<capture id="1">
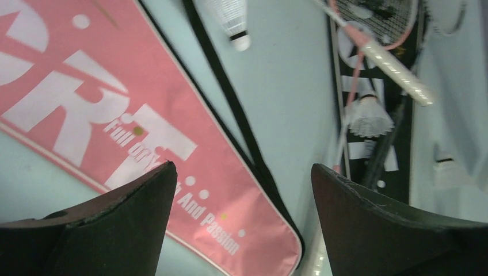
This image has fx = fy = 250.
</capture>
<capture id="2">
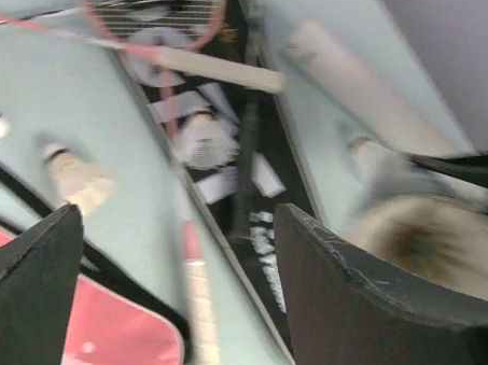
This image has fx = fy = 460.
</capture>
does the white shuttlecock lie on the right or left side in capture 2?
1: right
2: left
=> 2
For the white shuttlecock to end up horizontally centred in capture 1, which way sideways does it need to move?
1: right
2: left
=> 2
